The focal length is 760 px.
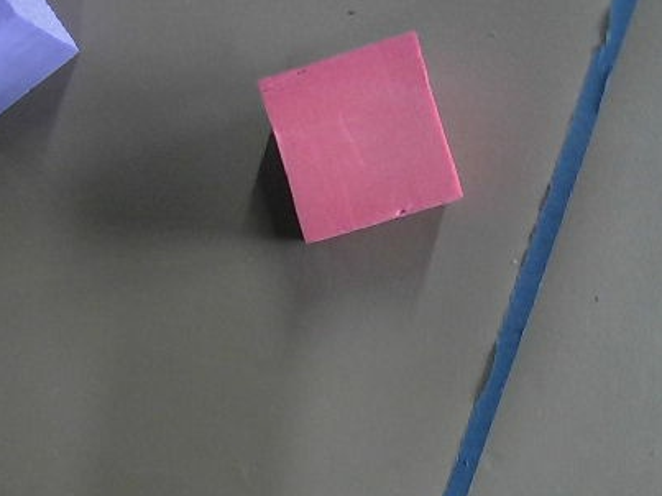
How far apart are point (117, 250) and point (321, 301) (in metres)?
0.096

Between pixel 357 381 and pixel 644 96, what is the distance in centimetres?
17.3

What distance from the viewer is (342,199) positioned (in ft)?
0.905

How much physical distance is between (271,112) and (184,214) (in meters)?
0.085

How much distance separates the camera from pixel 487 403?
334 millimetres

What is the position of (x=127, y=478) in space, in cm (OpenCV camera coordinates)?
(-9.5, 10.7, 34.5)

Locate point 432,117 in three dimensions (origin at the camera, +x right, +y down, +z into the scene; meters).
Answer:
(0.036, -0.046, 0.273)

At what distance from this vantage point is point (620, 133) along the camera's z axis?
32.9cm

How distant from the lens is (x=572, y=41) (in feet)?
1.083

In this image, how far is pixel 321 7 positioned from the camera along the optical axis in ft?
1.108

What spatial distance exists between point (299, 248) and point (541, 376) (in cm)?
12.0

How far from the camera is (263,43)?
34.0cm

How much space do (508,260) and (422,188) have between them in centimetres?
7.8

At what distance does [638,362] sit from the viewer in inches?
12.96

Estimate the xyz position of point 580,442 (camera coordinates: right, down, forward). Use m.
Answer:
(0.110, 0.085, 0.331)

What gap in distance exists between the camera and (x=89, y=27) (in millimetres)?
345

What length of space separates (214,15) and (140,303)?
132 millimetres

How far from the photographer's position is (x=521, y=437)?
1.092 feet
